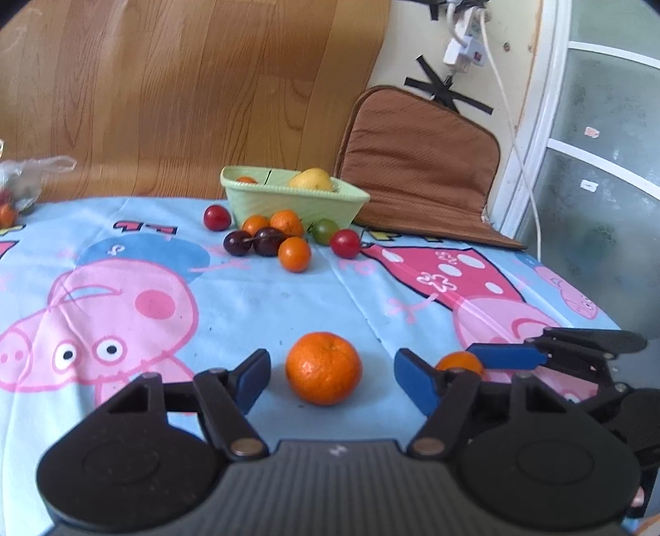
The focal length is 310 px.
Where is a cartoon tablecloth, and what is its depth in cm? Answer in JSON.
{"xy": [256, 301], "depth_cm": 21.5}
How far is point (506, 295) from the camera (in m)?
0.32
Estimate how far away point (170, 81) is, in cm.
32.5
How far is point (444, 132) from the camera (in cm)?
50.8
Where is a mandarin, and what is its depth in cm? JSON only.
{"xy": [324, 368], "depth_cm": 13.7}
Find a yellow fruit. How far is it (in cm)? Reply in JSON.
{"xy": [312, 179], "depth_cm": 40.1}
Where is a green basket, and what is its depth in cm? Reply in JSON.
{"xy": [264, 202], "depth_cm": 29.8}
